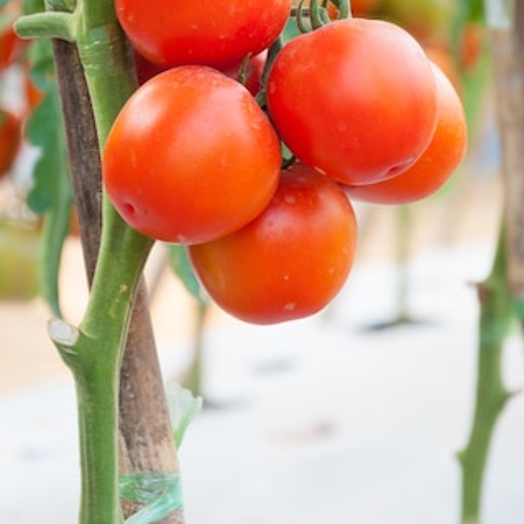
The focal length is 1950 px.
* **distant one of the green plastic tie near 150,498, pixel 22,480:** Pixel 22,480.
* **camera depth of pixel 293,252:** 27 inches.
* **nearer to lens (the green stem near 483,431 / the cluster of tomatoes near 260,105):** The cluster of tomatoes.
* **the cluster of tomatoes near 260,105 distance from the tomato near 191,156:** 2 inches.
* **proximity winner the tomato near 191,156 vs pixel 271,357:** The tomato near 191,156.
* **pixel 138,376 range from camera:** 28 inches.
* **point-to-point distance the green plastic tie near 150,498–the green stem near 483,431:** 15 inches.
